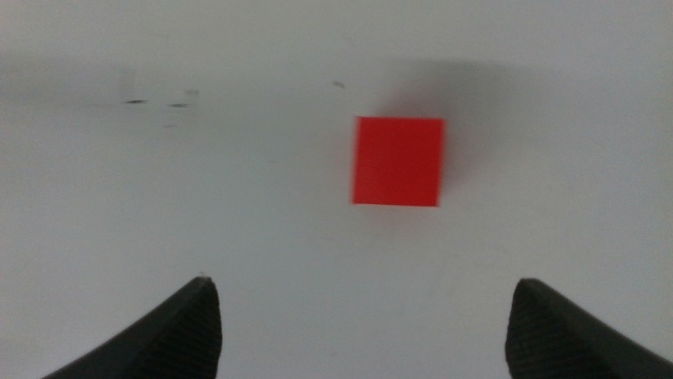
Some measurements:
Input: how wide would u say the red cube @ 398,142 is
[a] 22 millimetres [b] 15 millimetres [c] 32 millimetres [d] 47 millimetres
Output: [d]
